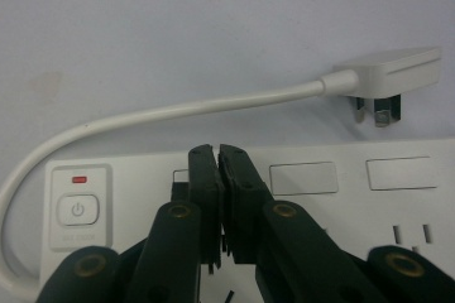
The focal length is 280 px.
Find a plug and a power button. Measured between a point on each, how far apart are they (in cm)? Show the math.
Plug: at (394, 72), depth ≈ 11.9 cm
Power button: at (77, 211), depth ≈ 12.5 cm
Difference in the image plane ≈ 15.4 cm
Depth difference = 12.5 - 11.9 = 0.6 cm
Straight-line distance = sqrt(difference in the image plane^2 + depth difference^2) = sqrt(15.4^2 + 0.6^2) = 15.4 cm
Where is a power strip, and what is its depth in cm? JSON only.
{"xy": [376, 190], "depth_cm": 12.2}
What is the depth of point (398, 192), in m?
0.121
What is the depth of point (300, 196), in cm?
12.3
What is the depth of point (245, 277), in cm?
11.8
